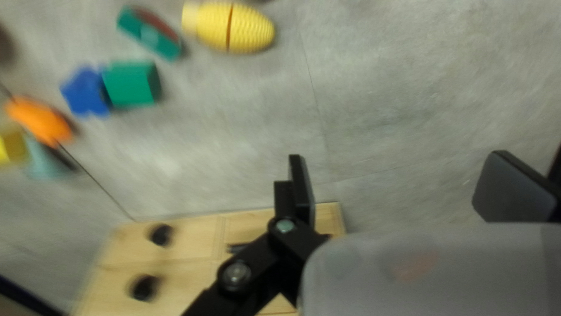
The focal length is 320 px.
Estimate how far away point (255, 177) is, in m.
0.438
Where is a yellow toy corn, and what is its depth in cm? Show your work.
Position in the image: (228, 25)
Endpoints: (182, 21), (274, 33)
Apparent size = √((274 − 182)² + (33 − 21)²) = 93 px
Actual size ≈ 7.7 cm
Distance = focal length × actual size ÷ apparent size = 320 × 7.7 ÷ 93 = 26.5 cm
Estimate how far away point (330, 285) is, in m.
0.071
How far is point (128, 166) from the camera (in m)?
0.416
